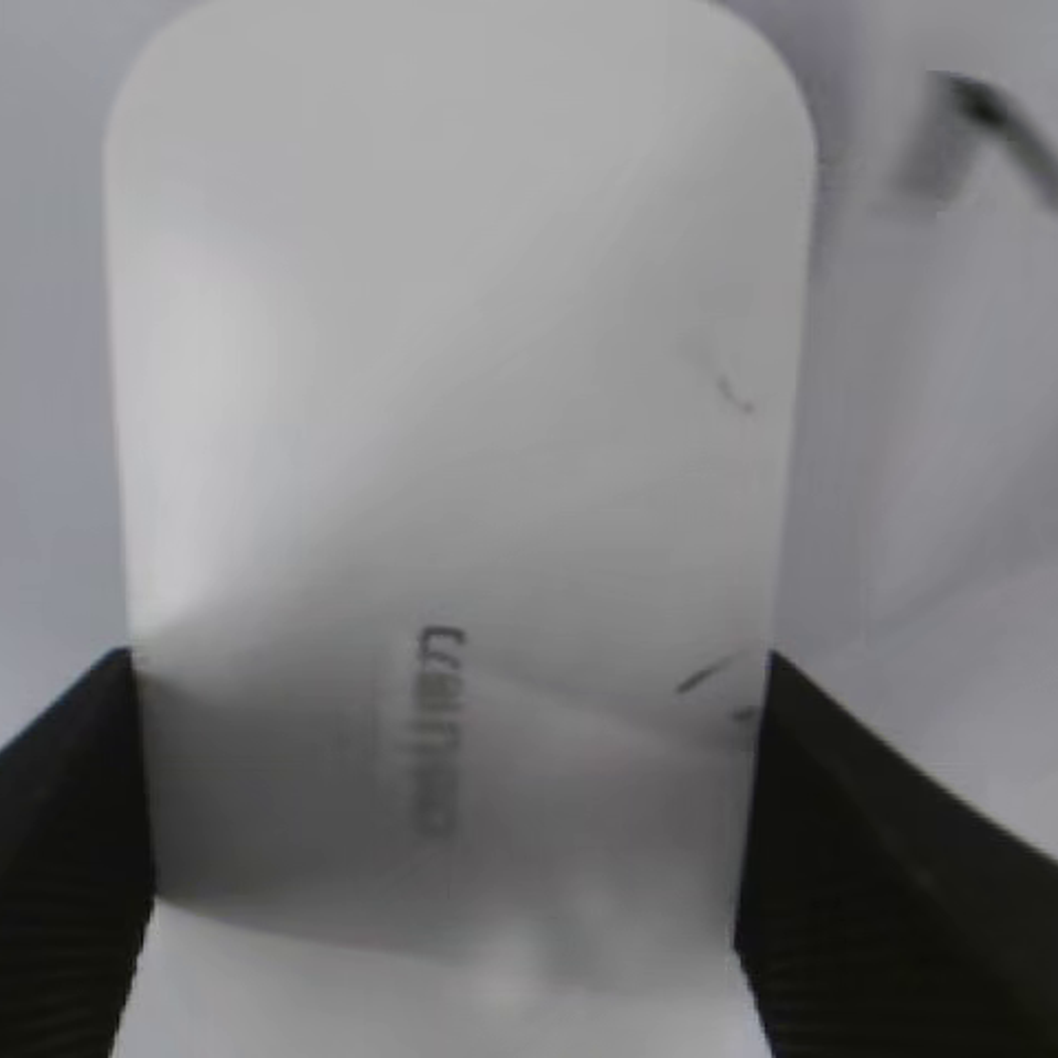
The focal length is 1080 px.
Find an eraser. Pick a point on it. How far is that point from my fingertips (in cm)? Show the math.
Where the fingertips would meet: pixel (437, 715), depth: about 12.1 cm
Eraser: pixel (444, 439), depth: about 9.4 cm
Forward = object depth - fingertip depth = 9.4 - 12.1 = -2.7 cm
Right of the fingertips: about 0.1 cm
Down from the fingertips: about -3.0 cm
Distance = sqrt(forward^2 + right^2 + down^2) = sqrt((-2.7)^2 + 0.1^2 + (-3.0)^2) = 4.0 cm
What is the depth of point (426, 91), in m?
0.087
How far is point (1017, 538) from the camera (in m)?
0.129
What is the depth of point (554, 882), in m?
0.108
